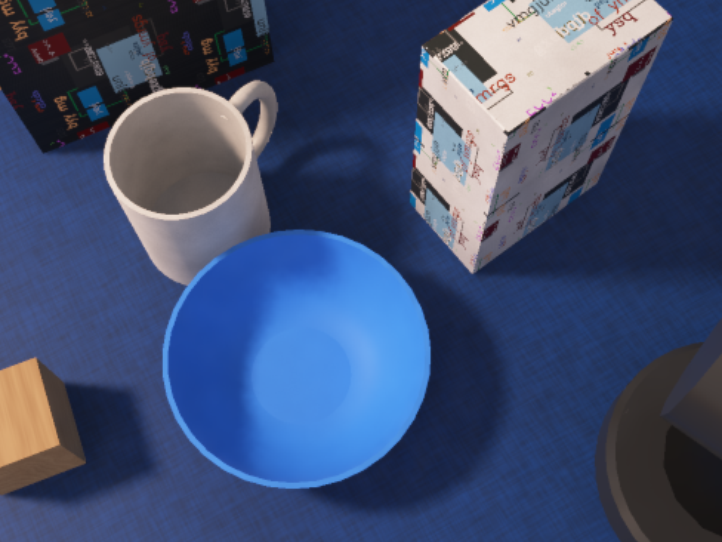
| the surface at 142,19 depth value (meters) | 0.55 |
| the box at pixel 528,99 depth value (meters) | 0.44 |
| the bowl at pixel 296,359 depth value (meters) | 0.56 |
| the mug at pixel 190,172 depth value (meters) | 0.61 |
| the block at pixel 15,427 depth value (meters) | 0.50 |
| the surface at 428,141 depth value (meters) | 0.52 |
| depth at the surface at 19,12 (meters) | 0.50 |
| the bowl at pixel 296,359 ↔ the block at pixel 15,427 distance (meters) | 0.16 |
